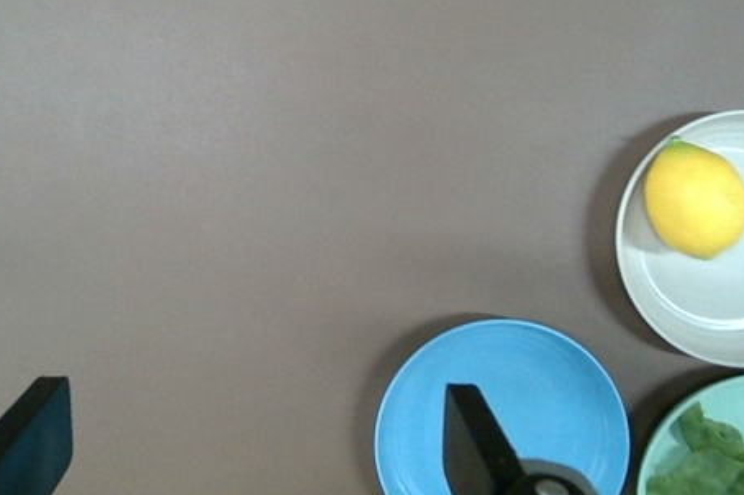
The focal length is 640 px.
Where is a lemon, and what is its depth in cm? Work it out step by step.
Position in the image: (695, 192)
Edges: (672, 248), (718, 155)
Apparent size = √((718 − 672)² + (248 − 155)²) = 104 px
True size ≈ 7.4 cm
Distance from the camera = focal length × true size ÷ apparent size = 640 × 7.4 ÷ 104 = 45.5 cm
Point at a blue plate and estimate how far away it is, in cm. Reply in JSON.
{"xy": [553, 397], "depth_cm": 50.4}
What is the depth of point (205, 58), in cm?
51.7
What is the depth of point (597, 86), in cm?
50.6
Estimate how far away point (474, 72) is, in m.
0.510
